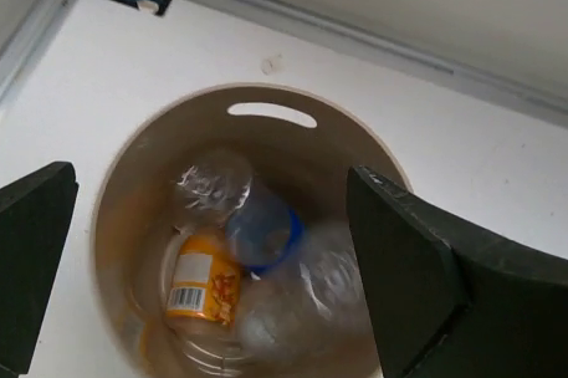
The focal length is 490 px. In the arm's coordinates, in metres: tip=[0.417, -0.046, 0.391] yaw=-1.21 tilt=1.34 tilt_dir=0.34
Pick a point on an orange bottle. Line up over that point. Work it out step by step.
Orange bottle: pixel (204, 281)
Spot straight below the gripper: (190, 304)
Error right in the picture ≈ 0.009 m
Error up in the picture ≈ 0.004 m
Picture right, in the arm's axes = (cos(yaw), sin(yaw)) = (cos(-1.21), sin(-1.21)) = (0.353, -0.936)
Picture up, in the arm's axes = (-sin(yaw), cos(yaw)) = (0.936, 0.353)
Move = error right × picture right + error up × picture up = 0.009 × (0.353, -0.936) + 0.004 × (0.936, 0.353) = (0.007, -0.007) m
Goal = tip + move = (0.417, -0.046) + (0.007, -0.007) = (0.424, -0.053) m
Distance to move = √(0.007² + (-0.007)²) = 0.010 m
Lined up to begin with (within 0.02 m)? 0.010 < 0.02, so yes
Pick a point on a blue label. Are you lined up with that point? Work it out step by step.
Blue label: pixel (262, 234)
Spot straight below the gripper: (190, 304)
Error right in the picture ≈ 0.054 m
Error up in the picture ≈ 0.037 m
Picture right, in the arm's axes = (cos(yaw), sin(yaw)) = (cos(-1.21), sin(-1.21)) = (0.353, -0.936)
Picture up, in the arm's axes = (-sin(yaw), cos(yaw)) = (0.936, 0.353)
Move = error right × picture right + error up × picture up = 0.054 × (0.353, -0.936) + 0.037 × (0.936, 0.353) = (0.054, -0.037) m
Goal = tip + move = (0.417, -0.046) + (0.054, -0.037) = (0.471, -0.083) m
Distance to move = √(0.054² + (-0.037)²) = 0.065 m
Lined up (within 0.02 m)? 0.065 ≥ 0.02, so no
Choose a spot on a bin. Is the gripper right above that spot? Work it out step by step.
Bin: pixel (126, 192)
Spot straight below the gripper: (190, 304)
Error right in the picture ≈ -0.046 m
Error up in the picture ≈ 0.046 m
Picture right, in the arm's axes = (cos(yaw), sin(yaw)) = (cos(-1.21), sin(-1.21)) = (0.353, -0.936)
Picture up, in the arm's axes = (-sin(yaw), cos(yaw)) = (0.936, 0.353)
Move = error right × picture right + error up × picture up = -0.046 × (0.353, -0.936) + 0.046 × (0.936, 0.353) = (0.027, 0.059) m
Goal = tip + move = (0.417, -0.046) + (0.027, 0.059) = (0.444, 0.013) m
Distance to move = √(0.027² + 0.059²) = 0.065 m
Lined up (within 0.02 m)? 0.065 ≥ 0.02, so no
